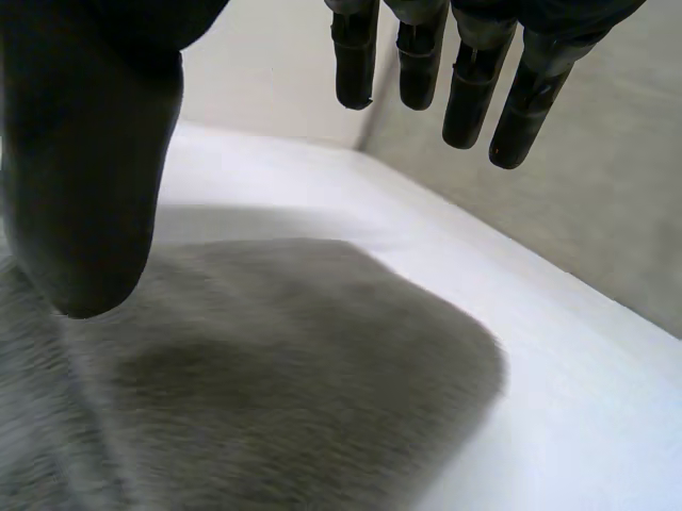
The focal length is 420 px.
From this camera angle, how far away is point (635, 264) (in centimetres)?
57.4

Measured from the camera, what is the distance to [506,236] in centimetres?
70.8

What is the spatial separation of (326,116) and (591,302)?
58.2cm

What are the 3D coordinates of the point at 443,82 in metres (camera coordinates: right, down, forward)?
(0.201, -0.321, 0.790)

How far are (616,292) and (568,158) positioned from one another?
20.9 cm

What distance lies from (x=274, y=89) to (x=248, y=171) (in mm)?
250

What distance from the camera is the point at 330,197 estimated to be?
61.2 centimetres

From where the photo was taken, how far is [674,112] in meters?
0.537

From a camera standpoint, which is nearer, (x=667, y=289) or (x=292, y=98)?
(x=667, y=289)

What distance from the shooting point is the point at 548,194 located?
2.159 feet

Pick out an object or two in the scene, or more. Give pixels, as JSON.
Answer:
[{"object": "towel", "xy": [278, 363]}]

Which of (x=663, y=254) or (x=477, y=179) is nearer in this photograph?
(x=663, y=254)

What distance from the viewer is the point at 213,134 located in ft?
2.254

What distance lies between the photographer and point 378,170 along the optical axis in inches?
33.52

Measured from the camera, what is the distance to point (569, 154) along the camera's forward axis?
63.2cm

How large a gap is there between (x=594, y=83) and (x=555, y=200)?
174 millimetres

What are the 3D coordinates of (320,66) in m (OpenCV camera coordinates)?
(-0.032, -0.346, 0.779)

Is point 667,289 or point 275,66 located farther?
point 275,66
